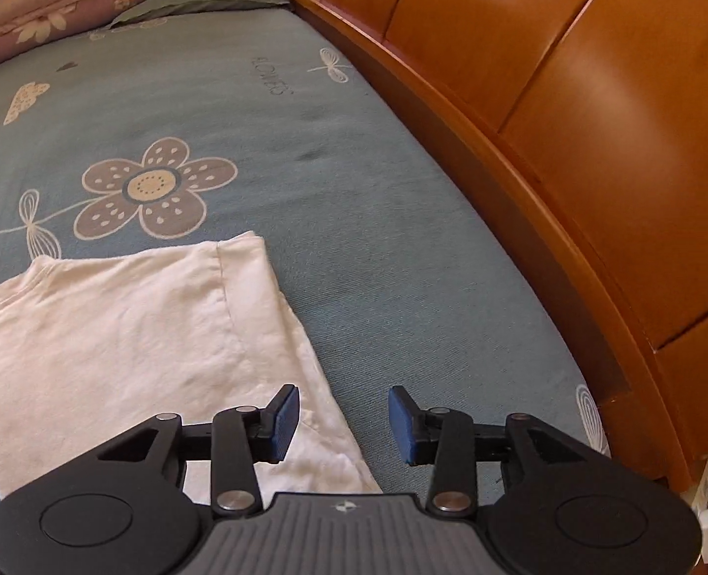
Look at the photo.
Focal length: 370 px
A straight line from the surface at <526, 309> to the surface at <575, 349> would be 63 millimeters long.
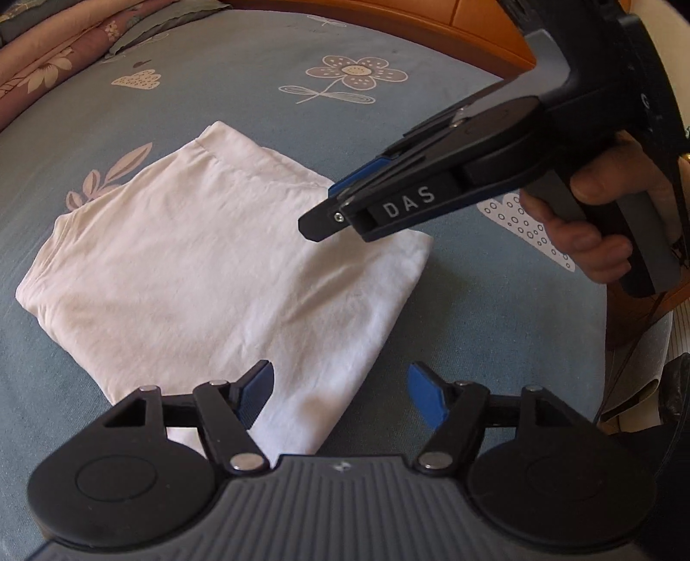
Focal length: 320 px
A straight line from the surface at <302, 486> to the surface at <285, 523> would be 10 millimeters long.
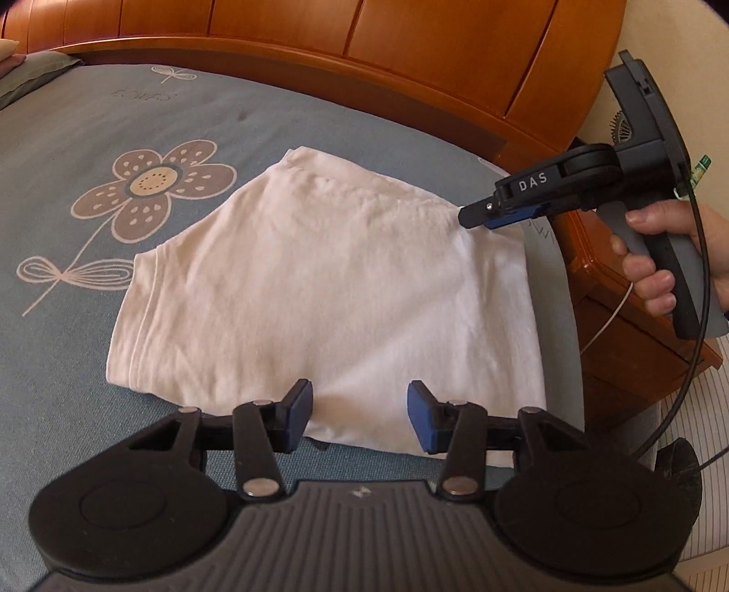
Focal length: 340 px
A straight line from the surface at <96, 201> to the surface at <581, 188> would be 393 millimeters long.
